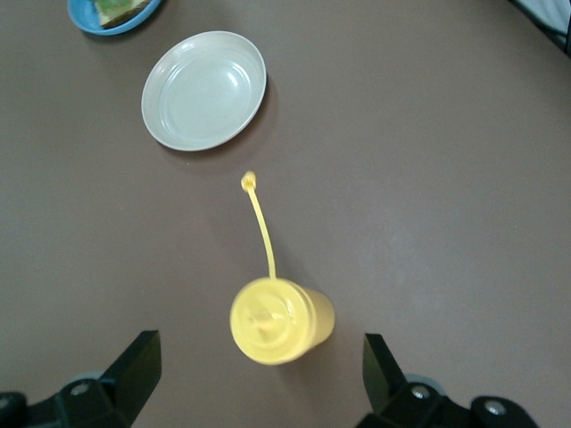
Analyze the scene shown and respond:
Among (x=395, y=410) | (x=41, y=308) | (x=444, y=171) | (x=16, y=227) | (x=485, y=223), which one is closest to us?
(x=395, y=410)

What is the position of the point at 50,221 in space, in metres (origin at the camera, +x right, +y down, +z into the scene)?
(-0.370, 0.010, 0.534)

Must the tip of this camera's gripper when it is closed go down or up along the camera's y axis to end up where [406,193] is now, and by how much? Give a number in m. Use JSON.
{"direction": "up", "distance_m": 0.086}

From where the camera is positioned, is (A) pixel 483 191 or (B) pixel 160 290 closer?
(A) pixel 483 191

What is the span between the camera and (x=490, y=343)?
35.4 centimetres

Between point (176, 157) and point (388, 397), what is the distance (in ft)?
1.529

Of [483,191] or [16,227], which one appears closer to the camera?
[483,191]

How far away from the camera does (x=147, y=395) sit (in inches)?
5.40

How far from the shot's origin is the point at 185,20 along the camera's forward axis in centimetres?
57.9

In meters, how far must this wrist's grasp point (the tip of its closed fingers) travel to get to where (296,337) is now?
0.085

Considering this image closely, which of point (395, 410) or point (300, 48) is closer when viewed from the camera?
point (395, 410)

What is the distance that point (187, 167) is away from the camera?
19.63 inches

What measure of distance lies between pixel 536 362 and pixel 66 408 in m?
0.406

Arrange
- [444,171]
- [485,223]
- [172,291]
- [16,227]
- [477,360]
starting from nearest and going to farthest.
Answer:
[477,360], [485,223], [444,171], [172,291], [16,227]

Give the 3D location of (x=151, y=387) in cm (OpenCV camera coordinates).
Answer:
(-5.6, 7.1, 14.1)

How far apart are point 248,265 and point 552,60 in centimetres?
45.1

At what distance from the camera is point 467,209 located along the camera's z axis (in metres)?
0.395

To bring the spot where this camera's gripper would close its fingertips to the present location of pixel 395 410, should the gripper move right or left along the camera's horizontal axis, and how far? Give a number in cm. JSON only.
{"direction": "right", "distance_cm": 4.1}

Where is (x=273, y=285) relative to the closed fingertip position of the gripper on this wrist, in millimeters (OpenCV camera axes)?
(0, -8, 90)

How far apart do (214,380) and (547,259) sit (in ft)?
1.300

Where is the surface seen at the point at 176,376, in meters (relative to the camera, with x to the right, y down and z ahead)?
(-0.137, 0.199, 0.423)

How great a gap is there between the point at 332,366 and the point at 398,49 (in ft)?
1.372

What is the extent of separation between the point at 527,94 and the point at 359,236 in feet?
0.878

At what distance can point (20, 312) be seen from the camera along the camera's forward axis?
50.2 centimetres

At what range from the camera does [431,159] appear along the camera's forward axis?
0.420 metres

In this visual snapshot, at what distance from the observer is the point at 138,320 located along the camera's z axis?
17.88 inches

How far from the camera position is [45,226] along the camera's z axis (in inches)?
20.97
